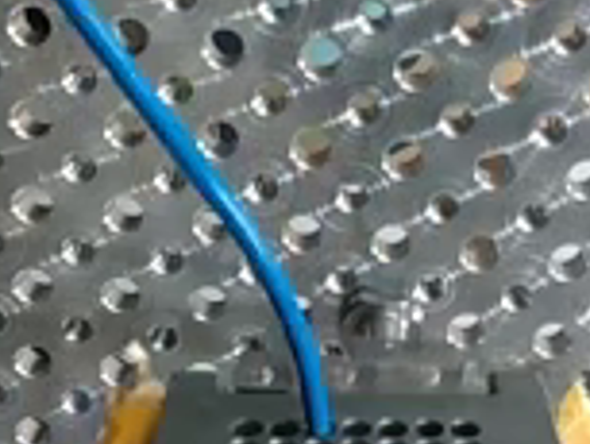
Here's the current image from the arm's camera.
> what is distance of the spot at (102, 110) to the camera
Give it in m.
0.249m
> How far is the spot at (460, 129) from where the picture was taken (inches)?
9.8in
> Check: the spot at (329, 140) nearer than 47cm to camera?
yes
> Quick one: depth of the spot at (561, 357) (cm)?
26.7cm
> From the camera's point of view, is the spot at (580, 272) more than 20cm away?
yes
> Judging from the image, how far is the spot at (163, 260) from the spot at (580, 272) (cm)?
9.4cm
